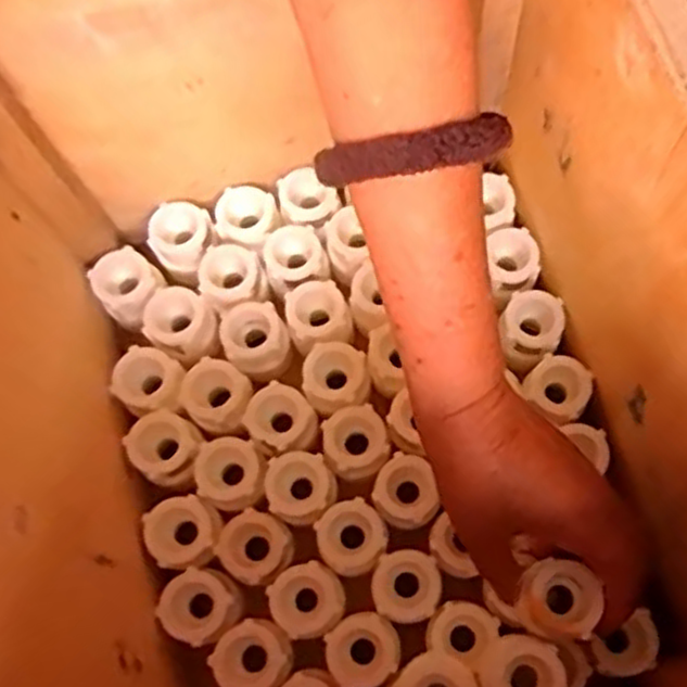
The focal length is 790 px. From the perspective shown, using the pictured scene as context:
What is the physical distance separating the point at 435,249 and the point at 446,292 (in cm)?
1.9

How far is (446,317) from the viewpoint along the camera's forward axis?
0.327 meters

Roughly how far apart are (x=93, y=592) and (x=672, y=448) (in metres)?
0.274

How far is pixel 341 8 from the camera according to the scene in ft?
0.900

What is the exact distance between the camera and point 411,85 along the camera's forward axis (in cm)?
28.3

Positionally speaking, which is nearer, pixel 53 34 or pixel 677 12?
pixel 677 12

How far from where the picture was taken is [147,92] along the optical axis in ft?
1.357

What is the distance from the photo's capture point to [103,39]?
0.375 meters

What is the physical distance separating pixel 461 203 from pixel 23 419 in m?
0.199

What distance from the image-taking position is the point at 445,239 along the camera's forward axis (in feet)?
1.025

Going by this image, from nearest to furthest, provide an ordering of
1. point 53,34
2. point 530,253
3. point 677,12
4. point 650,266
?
point 677,12 < point 650,266 < point 53,34 < point 530,253

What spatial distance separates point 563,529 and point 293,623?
0.163 metres

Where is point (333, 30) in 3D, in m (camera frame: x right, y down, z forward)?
(-0.002, -0.109, 0.280)

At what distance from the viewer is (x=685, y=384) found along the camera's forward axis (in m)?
0.328

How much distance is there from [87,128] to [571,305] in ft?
0.929

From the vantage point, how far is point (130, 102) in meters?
0.417

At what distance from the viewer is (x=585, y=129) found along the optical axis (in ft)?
1.187

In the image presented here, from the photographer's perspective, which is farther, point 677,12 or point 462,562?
point 462,562

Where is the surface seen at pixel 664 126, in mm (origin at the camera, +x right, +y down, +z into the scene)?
(120, -80, 283)

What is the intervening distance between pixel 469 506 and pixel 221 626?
6.48 inches

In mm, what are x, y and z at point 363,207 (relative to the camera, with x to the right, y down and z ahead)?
(9, -55, 321)

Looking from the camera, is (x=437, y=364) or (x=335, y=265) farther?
(x=335, y=265)

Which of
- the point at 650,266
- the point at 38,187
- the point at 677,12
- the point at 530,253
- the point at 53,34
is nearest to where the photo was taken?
the point at 677,12
